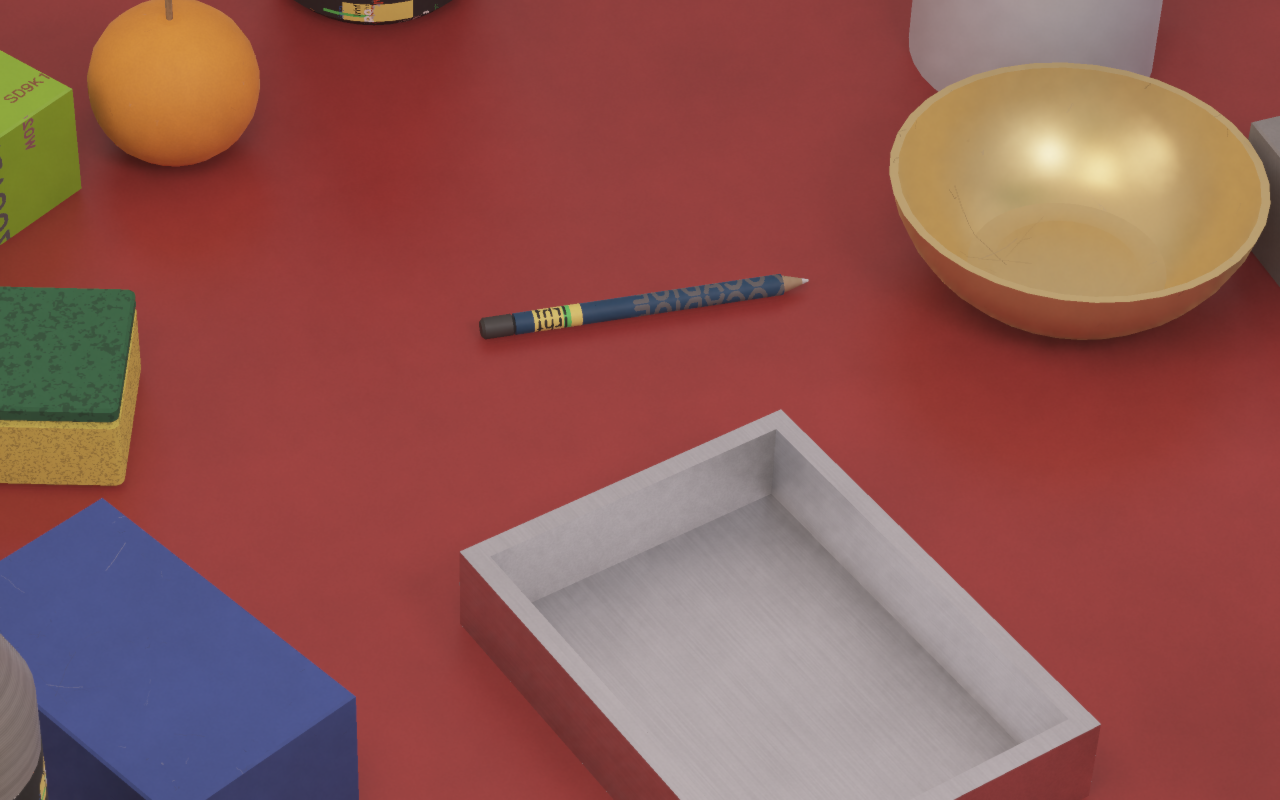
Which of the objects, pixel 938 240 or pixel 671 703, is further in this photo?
pixel 938 240

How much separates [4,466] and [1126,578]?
1.181 ft

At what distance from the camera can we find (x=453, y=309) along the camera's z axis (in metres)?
1.27

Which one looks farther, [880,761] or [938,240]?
[938,240]

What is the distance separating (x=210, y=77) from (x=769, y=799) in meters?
0.35

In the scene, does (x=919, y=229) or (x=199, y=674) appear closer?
(x=199, y=674)

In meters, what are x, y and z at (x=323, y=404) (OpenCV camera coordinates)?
(-0.105, 0.001, 1.228)

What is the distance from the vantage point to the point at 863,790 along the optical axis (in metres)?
1.11

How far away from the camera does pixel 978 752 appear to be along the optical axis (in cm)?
111.9

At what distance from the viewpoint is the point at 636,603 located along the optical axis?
1.16m

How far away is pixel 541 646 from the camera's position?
3.635ft

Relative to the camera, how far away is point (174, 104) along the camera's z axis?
1280 millimetres

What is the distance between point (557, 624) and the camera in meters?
1.15

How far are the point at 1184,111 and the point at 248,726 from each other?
0.43m

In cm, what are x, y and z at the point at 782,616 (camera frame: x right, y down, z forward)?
(4.5, 6.8, 115.8)

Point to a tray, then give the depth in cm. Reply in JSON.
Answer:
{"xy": [765, 641], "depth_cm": 115.0}

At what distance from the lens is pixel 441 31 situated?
1382mm

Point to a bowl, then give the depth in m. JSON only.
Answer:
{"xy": [1077, 197], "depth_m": 1.311}

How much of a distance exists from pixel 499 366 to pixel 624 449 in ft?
0.19
